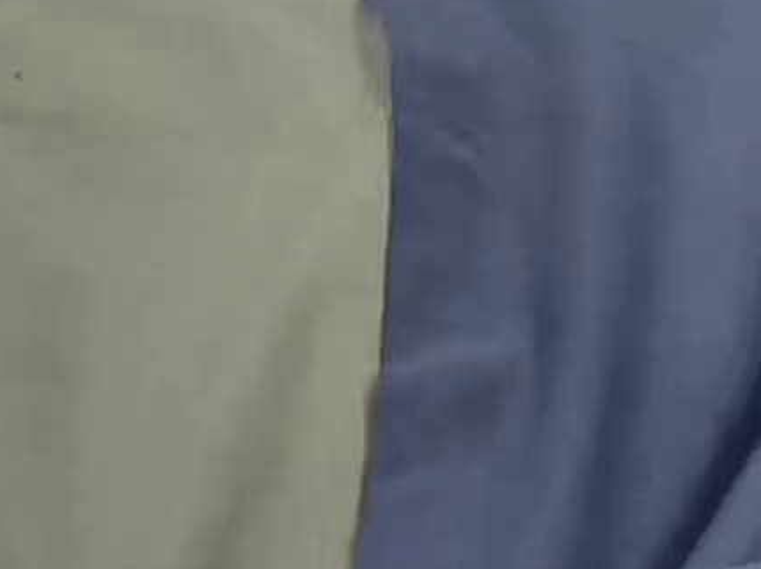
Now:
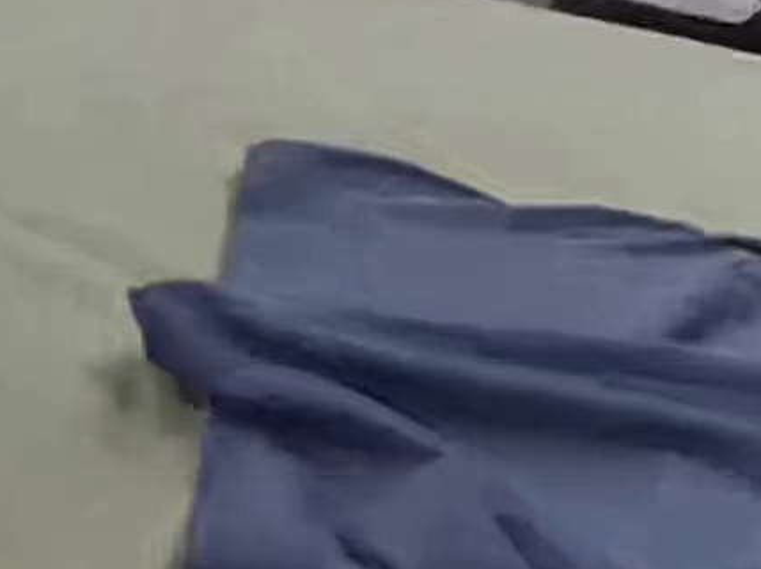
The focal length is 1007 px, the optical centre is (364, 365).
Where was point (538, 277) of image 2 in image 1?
out of view
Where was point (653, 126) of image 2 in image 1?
out of view
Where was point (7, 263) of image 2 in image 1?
out of view
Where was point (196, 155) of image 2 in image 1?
out of view
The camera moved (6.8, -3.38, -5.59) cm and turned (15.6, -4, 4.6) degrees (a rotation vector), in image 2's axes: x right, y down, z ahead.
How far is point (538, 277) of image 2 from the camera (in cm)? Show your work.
Same point in image 1: out of view, so can't triangulate
Depth by eye ≈ 44.6 cm
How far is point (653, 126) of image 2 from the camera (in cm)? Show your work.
Same point in image 1: out of view, so can't triangulate
Depth by eye ≈ 73.1 cm
